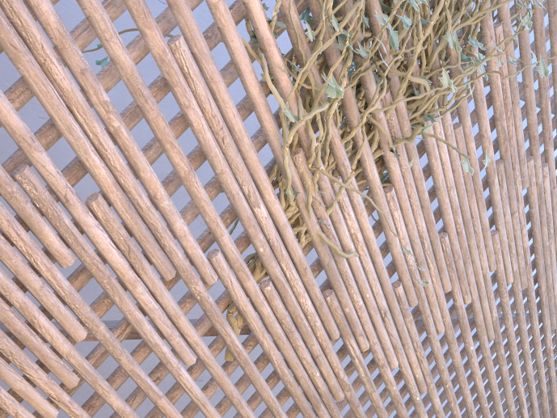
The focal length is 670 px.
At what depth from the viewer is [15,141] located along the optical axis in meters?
1.26

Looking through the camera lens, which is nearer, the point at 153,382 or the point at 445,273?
the point at 153,382

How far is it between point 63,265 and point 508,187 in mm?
1605

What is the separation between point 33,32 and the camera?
126 centimetres

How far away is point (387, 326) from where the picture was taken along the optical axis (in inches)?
82.1

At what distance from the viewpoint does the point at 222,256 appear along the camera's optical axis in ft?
5.23

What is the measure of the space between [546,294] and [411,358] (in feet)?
2.87

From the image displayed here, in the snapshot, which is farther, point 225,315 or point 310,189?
point 225,315

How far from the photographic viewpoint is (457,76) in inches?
71.9

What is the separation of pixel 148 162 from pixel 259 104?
303 millimetres

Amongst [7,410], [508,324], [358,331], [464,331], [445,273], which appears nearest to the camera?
[7,410]

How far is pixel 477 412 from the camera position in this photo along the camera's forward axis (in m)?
2.77

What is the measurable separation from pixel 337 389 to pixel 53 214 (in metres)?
1.02

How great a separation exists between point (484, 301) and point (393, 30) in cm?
107

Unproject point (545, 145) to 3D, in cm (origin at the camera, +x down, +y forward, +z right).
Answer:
(-20, 253, 92)

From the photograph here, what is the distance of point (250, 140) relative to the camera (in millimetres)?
1607

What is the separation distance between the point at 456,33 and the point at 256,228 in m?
0.76

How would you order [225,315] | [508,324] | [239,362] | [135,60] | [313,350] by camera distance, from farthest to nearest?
[225,315] > [508,324] > [313,350] > [239,362] > [135,60]

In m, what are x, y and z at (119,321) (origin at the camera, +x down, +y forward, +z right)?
(0.24, 1.52, -0.36)

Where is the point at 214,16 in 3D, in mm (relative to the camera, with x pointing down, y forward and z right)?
(-345, 1521, -124)

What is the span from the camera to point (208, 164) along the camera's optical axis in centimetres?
323

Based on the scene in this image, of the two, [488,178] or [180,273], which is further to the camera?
[488,178]

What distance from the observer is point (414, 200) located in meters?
2.05
